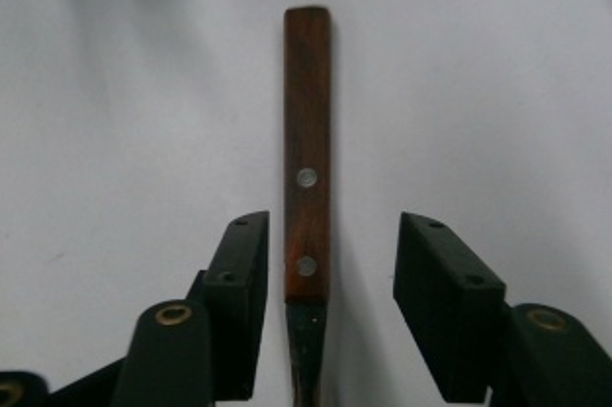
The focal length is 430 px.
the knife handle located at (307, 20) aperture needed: 1.4 cm.
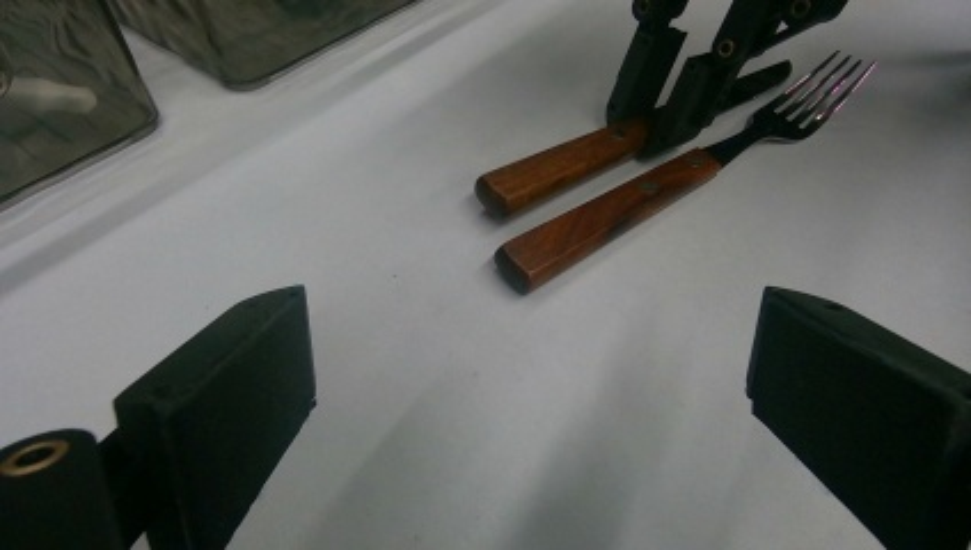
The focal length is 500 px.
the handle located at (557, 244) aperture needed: 1.5 cm.
